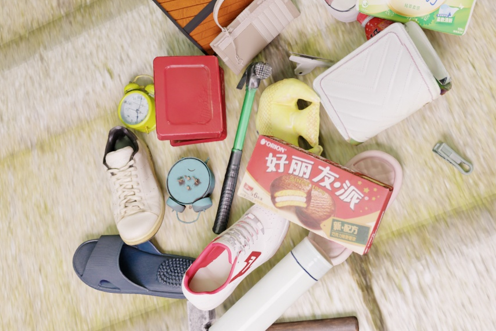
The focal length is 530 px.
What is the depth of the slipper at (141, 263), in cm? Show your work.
Edges: (73, 255), (182, 277)
Real span across the view ≈ 20.0 cm
Apparent span = √((182 − 73)² + (277 − 255)²) = 111 px
Depth = focal length × real span ÷ apparent span = 530 × 20.0 ÷ 111 = 95.5 cm
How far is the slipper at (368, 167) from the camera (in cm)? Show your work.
Edges: (389, 154), (330, 262)
Real span across the view ≈ 21.3 cm
Apparent span = √((389 − 330)² + (262 − 154)²) = 123 px
Depth = focal length × real span ÷ apparent span = 530 × 21.3 ÷ 123 = 91.8 cm
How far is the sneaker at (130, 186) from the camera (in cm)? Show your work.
Edges: (115, 126), (148, 240)
Real span across the view ≈ 21.7 cm
Apparent span = √((148 − 115)² + (240 − 126)²) = 119 px
Depth = focal length × real span ÷ apparent span = 530 × 21.7 ÷ 119 = 96.6 cm
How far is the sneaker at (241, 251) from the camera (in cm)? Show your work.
Edges: (188, 300), (279, 215)
Real span across the view ≈ 21.3 cm
Apparent span = √((279 − 188)² + (300 − 215)²) = 125 px
Depth = focal length × real span ÷ apparent span = 530 × 21.3 ÷ 125 = 90.3 cm
